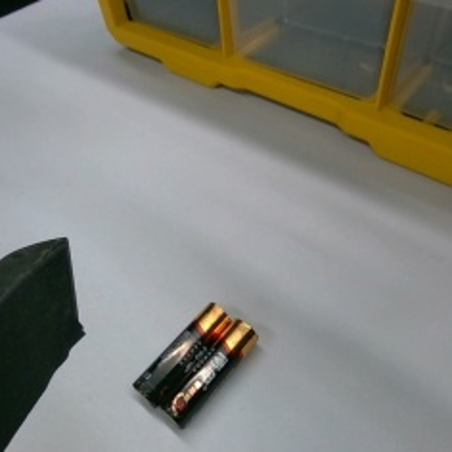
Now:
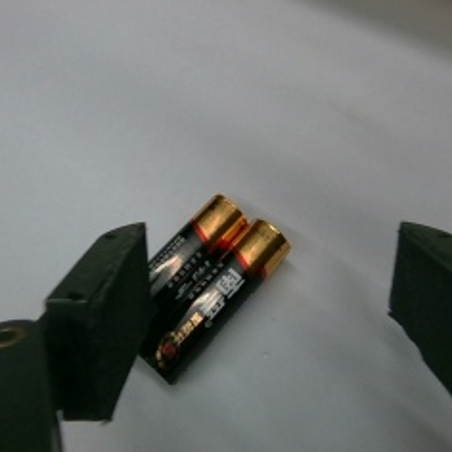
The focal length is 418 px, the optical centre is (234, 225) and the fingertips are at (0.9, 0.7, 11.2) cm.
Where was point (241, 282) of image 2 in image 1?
[225, 360]
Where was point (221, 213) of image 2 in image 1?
[213, 315]
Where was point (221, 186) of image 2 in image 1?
[213, 296]
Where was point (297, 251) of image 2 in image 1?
[265, 339]
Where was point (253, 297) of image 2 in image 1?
[235, 371]
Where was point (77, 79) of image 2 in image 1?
[110, 216]
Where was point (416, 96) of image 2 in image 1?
[350, 227]
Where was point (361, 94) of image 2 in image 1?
[312, 226]
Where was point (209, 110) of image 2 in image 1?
[205, 239]
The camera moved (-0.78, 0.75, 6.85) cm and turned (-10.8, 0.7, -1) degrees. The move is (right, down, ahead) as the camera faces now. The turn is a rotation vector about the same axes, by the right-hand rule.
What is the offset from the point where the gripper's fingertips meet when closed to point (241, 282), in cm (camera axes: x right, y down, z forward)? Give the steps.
In image 1: (225, 360)
Lens distortion: small
Corrected for the turn = (225, 360) rotated by (10.8, -0.7, 1) degrees = (219, 277)
Parallax in x = 219 - 241 = -22 px
Pixels from centre = 219 - 234 = -15 px
Depth = (focal length · move right - pixels from centre · move ahead) / parallax = (418 · (-0.78) - (-15) · 6.85) / (-22) = (-326.04 - (-102.75)) / (-22) = -223.29 / (-22) = 10.1 cm
Right of the camera = (x - centre x) · depth / focal length = (241 - 234) · 10.1 / 418 = 0.2 cm
Down from the camera = (y - centre y) · depth / focal length = (282 - 225) · 10.1 / 418 = 1.4 cm
From the fingertips = (right, down, depth) - fingertips = (0.2, 1.4, 10.1) - (0.9, 0.7, 11.2) = (-0.7, 0.7, -1.1) cm
Is that point where the fingertips would close? yes
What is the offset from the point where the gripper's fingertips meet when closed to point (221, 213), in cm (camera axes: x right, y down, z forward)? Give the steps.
In image 1: (213, 315)
Lens distortion: small
Corrected for the turn = (213, 315) rotated by (10.8, -0.7, 1) degrees = (208, 234)
Parallax in y = 234 - 213 = 21 px
Pixels from centre = 234 - 225 = 9 px
Depth = (focal length · move down - pixels from centre · move ahead) / parallax = (418 · 0.75 - 9 · 6.85) / 21 = (313.5 - 61.65) / 21 = 251.85 / 21 = 12.0 cm
Right of the camera = (x - centre x) · depth / focal length = (221 - 234) · 12.0 / 418 = -0.4 cm
Down from the camera = (y - centre y) · depth / focal length = (213 - 225) · 12.0 / 418 = -0.3 cm
From the fingertips = (right, down, depth) - fingertips = (-0.4, -0.3, 12.0) - (0.9, 0.7, 11.2) = (-1.3, -1.0, 0.8) cm
Is that point where the fingertips would close? maybe
